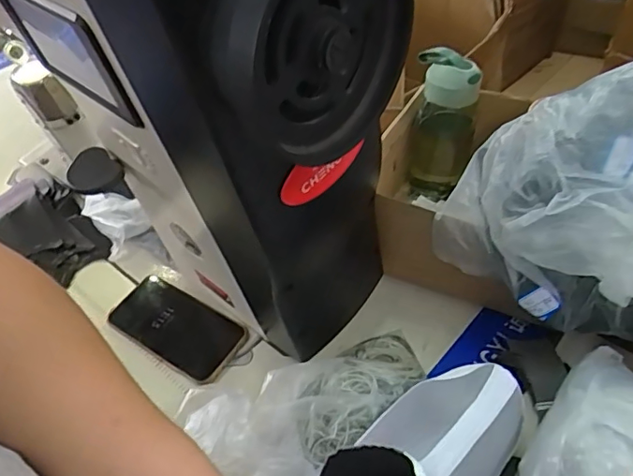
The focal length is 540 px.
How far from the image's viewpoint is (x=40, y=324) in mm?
296

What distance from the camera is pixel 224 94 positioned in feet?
0.833

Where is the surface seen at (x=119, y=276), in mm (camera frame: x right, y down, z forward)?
(-243, 48, 660)

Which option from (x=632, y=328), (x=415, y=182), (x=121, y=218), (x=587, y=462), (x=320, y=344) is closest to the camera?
(x=587, y=462)

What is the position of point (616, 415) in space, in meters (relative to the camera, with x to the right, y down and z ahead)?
(0.190, 0.112, 0.339)

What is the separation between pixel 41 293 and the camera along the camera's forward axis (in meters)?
0.309

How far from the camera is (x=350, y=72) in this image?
0.929 feet

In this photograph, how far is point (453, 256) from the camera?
52.1 cm

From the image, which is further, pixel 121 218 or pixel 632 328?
pixel 121 218

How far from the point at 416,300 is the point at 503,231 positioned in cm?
16.6

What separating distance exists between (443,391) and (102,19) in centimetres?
34.0

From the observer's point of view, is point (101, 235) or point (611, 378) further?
point (101, 235)

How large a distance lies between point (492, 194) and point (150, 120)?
294mm

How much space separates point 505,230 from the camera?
45.1 centimetres

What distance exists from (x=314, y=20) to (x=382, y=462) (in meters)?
0.222

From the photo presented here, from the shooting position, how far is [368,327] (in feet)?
1.873

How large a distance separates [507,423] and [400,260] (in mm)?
223

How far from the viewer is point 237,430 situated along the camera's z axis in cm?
43.2

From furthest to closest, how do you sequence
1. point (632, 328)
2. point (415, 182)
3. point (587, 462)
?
1. point (415, 182)
2. point (632, 328)
3. point (587, 462)

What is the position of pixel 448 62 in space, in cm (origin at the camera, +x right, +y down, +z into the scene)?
(15.0, -19.9, 60.7)

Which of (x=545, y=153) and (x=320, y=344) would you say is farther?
(x=320, y=344)

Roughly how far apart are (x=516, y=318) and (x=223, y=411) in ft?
1.049

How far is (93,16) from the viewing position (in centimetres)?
27.7
